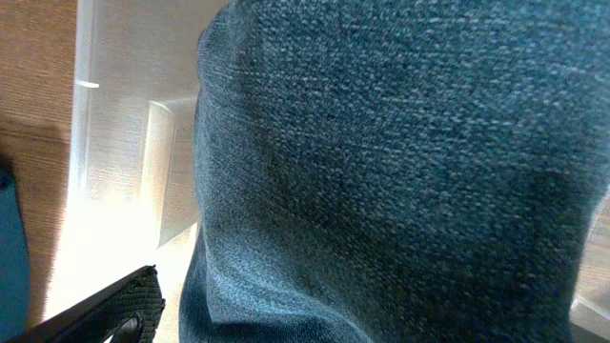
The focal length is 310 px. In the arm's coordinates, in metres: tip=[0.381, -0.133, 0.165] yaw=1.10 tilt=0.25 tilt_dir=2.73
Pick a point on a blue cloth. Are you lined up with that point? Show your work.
Blue cloth: pixel (13, 252)
Where the gripper would land: (307, 169)
Offset right in the image: about -0.256 m
Offset up in the image: about -0.074 m
Image right, in the arm's axes = (cos(yaw), sin(yaw)) = (cos(1.10), sin(1.10)) = (0.454, 0.891)
Image up, in the arm's axes = (-sin(yaw), cos(yaw)) = (-0.891, 0.454)
Move = offset right * image right + offset up * image up = -0.256 * (0.454, 0.891) + (-0.074) * (-0.891, 0.454) = (-0.050, -0.262) m
Goal = tip + move = (0.381, -0.133) + (-0.050, -0.262) = (0.331, -0.395) m
Length of the move = sqrt((-0.050)^2 + (-0.262)^2) = 0.267 m
Lined up (within 0.02 m)? 0.267 >= 0.02, so no
